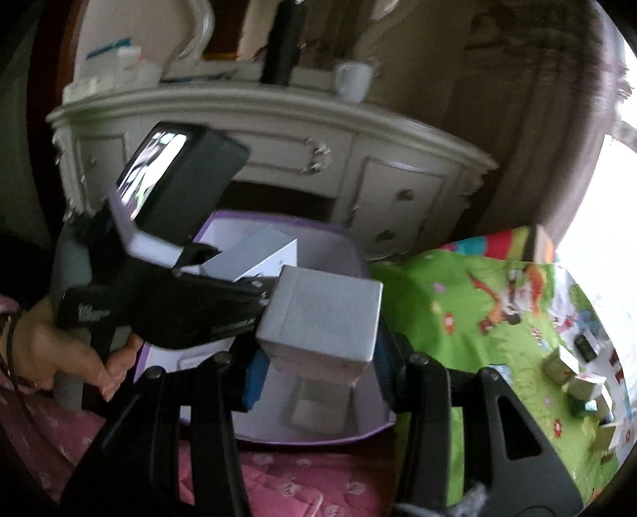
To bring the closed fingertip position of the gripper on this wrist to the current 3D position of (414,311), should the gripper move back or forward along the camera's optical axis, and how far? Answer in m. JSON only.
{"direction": "forward", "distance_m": 0.141}

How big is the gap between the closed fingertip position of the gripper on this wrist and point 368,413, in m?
0.178

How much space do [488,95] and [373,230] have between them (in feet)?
1.818

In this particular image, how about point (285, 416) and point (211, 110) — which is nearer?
point (285, 416)

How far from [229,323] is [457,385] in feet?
0.369

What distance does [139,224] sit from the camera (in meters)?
0.076

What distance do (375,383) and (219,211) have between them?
33.3cm

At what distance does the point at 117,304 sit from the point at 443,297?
12.84 inches

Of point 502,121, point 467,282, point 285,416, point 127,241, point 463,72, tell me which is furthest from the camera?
point 463,72

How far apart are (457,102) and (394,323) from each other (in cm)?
83.0

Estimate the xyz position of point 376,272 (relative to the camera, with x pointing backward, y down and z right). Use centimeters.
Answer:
(-34.6, 3.4, 7.9)

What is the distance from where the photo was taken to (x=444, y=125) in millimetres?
748

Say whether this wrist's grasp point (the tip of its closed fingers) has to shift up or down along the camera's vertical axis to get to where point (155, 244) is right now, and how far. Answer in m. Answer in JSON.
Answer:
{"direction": "up", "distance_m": 0.038}

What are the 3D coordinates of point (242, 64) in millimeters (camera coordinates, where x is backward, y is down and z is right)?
(-553, -553, -235)

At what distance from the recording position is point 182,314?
0.097 metres

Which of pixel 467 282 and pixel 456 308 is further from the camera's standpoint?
pixel 467 282

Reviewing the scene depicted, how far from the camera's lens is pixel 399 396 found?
0.066 metres

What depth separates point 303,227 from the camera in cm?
40.3

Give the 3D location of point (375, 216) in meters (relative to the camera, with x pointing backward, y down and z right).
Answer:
(-0.529, -0.073, 0.120)

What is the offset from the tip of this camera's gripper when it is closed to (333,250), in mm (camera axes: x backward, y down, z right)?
(-292, -34, 19)

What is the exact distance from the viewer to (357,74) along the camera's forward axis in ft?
1.311

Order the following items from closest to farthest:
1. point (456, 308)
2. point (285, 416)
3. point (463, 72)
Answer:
point (285, 416) → point (456, 308) → point (463, 72)

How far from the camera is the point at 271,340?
3.19 inches

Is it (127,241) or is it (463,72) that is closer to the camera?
(127,241)

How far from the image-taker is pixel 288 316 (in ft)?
0.285

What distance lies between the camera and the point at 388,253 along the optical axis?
0.603m

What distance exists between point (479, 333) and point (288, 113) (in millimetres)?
477
